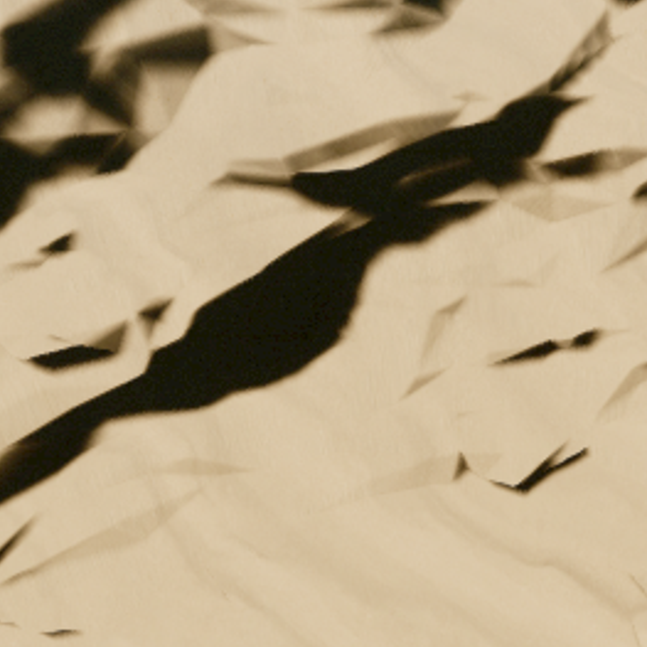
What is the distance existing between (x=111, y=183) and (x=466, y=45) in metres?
4.57

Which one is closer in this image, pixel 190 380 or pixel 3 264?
pixel 3 264

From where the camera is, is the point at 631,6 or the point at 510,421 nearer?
the point at 631,6

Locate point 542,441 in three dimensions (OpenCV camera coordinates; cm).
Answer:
(310, 166, 1135)

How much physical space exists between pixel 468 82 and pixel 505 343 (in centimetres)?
371

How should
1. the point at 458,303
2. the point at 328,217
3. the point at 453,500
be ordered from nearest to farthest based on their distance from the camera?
1. the point at 328,217
2. the point at 458,303
3. the point at 453,500

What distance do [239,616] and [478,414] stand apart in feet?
14.5

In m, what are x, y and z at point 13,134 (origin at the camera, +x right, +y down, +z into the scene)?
(-3.59, -2.20, 8.95)

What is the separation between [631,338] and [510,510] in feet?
10.1

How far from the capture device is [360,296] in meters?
10.7

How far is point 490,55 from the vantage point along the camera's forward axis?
30.1ft

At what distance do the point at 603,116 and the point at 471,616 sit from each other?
6.99 m

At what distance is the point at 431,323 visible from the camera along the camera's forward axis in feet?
35.9

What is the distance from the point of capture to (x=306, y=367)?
37.2 ft

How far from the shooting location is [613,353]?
11103 mm

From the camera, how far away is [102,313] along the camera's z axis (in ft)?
31.6

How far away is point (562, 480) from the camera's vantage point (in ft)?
38.5

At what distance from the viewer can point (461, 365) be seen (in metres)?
11.3

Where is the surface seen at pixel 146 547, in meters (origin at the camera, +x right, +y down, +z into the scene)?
(-2.62, 3.28, 11.60)

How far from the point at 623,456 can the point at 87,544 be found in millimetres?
7755

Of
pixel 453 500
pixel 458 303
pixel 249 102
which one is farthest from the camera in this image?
pixel 453 500

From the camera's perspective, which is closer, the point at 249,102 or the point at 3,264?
the point at 249,102

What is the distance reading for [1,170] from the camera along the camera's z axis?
9434 mm
